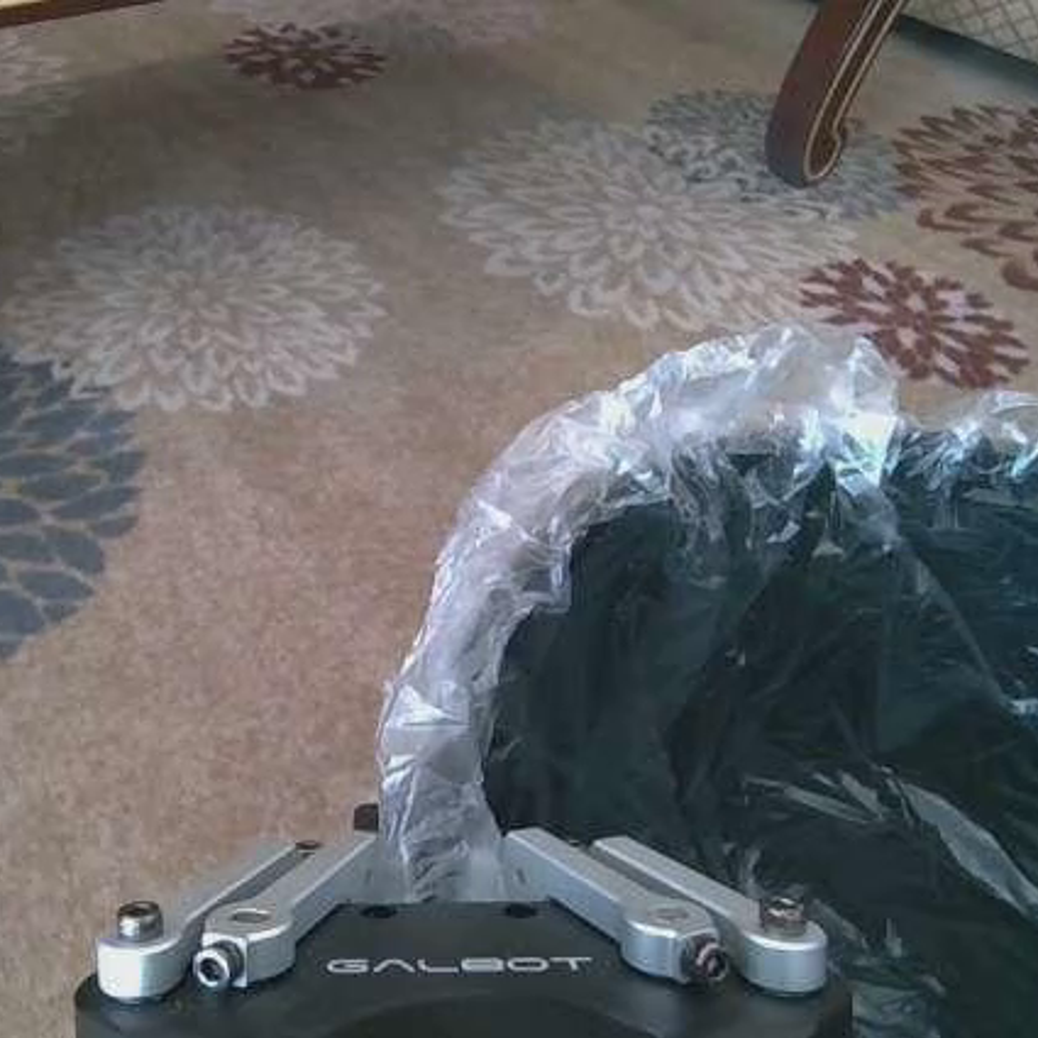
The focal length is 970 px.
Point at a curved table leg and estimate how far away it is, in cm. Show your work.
Location: (804, 140)
Opposite edges: (789, 67), (854, 95)
Size in the image = sqrt((854 - 789)^2 + (95 - 67)^2) = 71 px
Physical size ≈ 7.9 cm
Depth = focal length * physical size / size in the image = 970 * 7.9 / 71 = 107.9 cm
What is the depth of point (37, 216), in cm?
95.0
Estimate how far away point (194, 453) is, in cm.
73.9
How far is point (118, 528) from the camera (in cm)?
68.5
